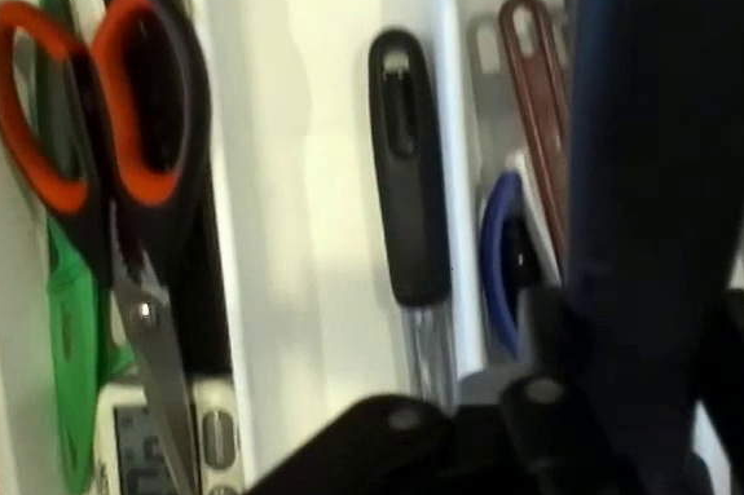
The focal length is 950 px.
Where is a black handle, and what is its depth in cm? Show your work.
Pixel: (403, 83)
Edge pixels: (396, 28), (420, 306)
Size in the image = √((420 - 396)² + (306 - 28)²) = 279 px
Actual size ≈ 11.4 cm
Distance from the camera = focal length · actual size / size in the image = 950 · 11.4 / 279 = 38.8 cm
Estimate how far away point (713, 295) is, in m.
0.15
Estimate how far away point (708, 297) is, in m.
0.15
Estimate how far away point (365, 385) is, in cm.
41.7
